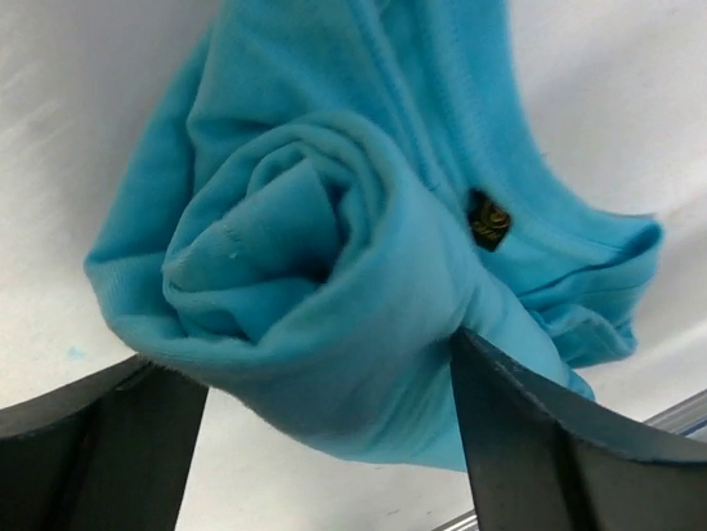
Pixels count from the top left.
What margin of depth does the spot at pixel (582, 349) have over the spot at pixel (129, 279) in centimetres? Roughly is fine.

12 cm.

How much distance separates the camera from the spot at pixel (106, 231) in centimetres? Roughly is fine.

12 cm.

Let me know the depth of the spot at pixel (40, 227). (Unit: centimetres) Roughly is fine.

12 cm.

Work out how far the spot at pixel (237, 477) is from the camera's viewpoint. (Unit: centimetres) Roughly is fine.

25 cm.

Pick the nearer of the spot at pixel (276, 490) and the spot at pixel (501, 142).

The spot at pixel (501, 142).

